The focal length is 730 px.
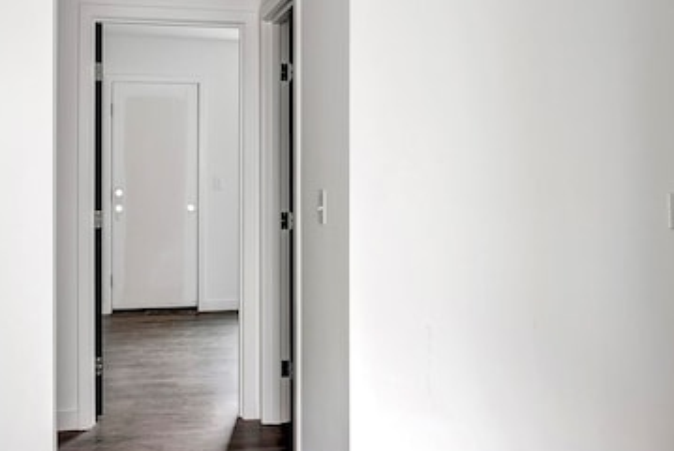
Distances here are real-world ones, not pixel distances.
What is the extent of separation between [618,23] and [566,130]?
15.8 inches

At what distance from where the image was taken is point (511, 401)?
2403mm

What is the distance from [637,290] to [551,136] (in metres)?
0.59

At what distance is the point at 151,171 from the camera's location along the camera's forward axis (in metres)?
6.50

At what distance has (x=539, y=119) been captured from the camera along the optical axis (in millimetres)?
2375

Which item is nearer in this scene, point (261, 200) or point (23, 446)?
point (23, 446)

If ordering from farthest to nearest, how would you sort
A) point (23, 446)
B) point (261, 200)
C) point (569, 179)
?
point (261, 200) → point (569, 179) → point (23, 446)

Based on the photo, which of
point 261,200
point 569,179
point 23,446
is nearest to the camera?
point 23,446

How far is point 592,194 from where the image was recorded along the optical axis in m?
2.44

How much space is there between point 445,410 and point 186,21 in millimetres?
2309

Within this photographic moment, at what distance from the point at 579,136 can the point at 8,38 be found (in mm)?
1764

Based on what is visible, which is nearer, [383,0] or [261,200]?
[383,0]

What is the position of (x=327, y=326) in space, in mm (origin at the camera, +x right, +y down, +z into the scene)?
(-35, 342, 2539)

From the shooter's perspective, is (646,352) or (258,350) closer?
(646,352)

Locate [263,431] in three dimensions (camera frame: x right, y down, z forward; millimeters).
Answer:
(-366, 1012, 3663)

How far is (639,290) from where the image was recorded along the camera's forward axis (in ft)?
8.20

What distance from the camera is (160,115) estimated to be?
21.2 feet

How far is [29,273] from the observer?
2.01m

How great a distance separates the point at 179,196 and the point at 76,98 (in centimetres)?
313

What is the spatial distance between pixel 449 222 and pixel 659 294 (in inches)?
30.7

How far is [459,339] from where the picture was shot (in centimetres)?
235

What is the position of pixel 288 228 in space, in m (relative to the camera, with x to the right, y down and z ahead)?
(-0.24, 0.01, 3.61)

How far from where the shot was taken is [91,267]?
3.60 metres
